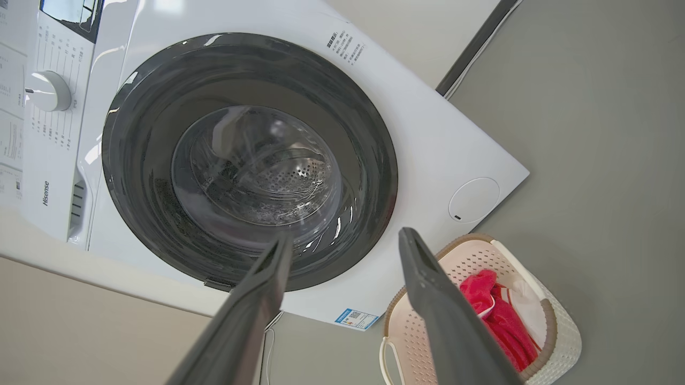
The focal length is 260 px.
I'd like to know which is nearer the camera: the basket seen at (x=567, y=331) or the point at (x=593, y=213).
basket seen at (x=567, y=331)
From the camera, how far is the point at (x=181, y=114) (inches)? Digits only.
16.5
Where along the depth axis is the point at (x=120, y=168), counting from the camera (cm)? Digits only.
44.1
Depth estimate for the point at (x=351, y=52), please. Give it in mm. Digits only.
409
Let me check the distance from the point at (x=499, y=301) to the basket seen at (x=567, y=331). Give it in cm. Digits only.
12.1
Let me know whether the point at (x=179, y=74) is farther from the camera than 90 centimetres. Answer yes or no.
No.
